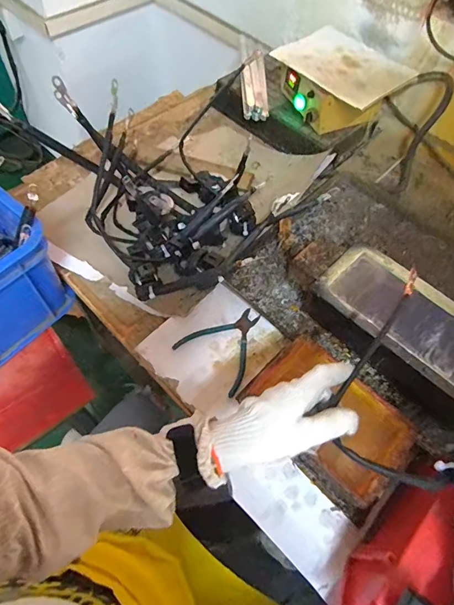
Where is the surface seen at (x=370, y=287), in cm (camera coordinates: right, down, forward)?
(22.7, -2.4, 61.6)

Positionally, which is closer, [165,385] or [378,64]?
[165,385]

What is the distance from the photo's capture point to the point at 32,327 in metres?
0.693

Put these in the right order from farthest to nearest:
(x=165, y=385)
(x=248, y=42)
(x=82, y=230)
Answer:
(x=248, y=42) → (x=82, y=230) → (x=165, y=385)

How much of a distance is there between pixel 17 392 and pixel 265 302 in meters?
0.451

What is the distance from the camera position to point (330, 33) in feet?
2.939

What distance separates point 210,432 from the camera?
0.346 meters

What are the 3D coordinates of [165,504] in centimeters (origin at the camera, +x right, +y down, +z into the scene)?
(-5.1, 16.9, 32.5)

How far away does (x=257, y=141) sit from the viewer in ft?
3.005

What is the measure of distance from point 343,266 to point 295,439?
1.121 ft

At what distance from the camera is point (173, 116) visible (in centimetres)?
97.3

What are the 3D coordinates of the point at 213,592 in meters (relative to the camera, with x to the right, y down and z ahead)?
(-0.019, 0.414, 0.553)

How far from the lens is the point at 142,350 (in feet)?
2.049

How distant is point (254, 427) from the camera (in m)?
0.355

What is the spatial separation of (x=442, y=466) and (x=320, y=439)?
0.132 m

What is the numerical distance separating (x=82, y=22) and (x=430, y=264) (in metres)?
1.220

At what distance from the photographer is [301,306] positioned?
0.674 meters

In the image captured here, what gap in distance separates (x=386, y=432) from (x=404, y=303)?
0.199 m

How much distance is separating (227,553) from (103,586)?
0.435 meters

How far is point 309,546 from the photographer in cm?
49.8

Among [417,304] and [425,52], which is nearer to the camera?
[417,304]

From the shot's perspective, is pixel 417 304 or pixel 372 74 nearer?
pixel 417 304

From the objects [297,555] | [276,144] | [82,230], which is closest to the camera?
[297,555]
